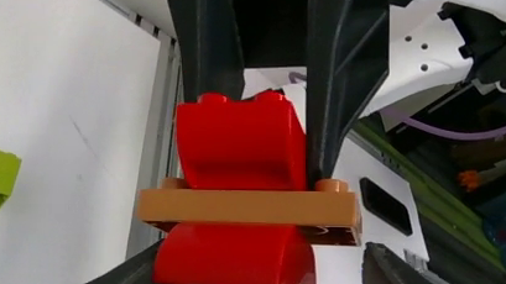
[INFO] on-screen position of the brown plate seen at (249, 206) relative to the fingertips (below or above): above
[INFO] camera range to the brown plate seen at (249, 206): 13 cm
